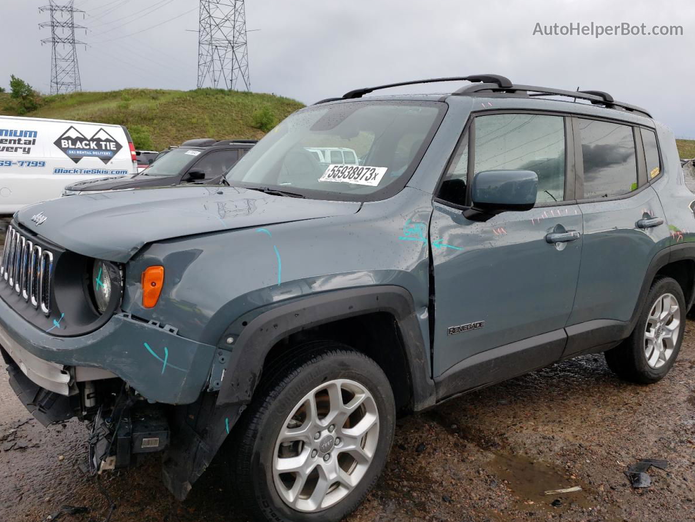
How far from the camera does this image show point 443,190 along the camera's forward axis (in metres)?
2.80

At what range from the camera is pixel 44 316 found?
2330 mm

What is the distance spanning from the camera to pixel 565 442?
11.2 feet

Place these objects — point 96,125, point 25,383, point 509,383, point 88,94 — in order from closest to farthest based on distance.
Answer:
point 25,383 < point 509,383 < point 96,125 < point 88,94

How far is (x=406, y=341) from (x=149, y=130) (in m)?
50.8

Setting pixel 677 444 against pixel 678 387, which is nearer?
pixel 677 444

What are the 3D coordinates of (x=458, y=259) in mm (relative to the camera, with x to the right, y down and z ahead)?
(517, -8, 2723)

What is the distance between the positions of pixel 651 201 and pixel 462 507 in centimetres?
249

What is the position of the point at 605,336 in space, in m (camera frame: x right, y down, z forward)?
(1.63, 0.48, 3.69)

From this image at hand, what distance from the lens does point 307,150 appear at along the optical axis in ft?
11.2

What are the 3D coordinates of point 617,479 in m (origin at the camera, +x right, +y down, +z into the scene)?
(1.41, 1.14, 3.05)

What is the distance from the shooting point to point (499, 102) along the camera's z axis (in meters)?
3.15

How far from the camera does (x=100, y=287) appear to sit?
2258 millimetres

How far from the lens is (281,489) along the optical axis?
2340 mm

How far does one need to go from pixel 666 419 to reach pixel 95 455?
3448 millimetres

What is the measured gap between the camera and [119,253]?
2097 millimetres

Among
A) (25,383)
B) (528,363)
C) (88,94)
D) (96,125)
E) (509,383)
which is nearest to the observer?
(25,383)

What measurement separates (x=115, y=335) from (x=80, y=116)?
55.9m

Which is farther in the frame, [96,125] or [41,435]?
[96,125]

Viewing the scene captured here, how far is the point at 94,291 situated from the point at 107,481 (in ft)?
3.79

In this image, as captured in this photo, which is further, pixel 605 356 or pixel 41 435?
pixel 605 356

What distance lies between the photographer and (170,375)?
2.02 m

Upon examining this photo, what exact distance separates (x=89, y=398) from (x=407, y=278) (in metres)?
1.38
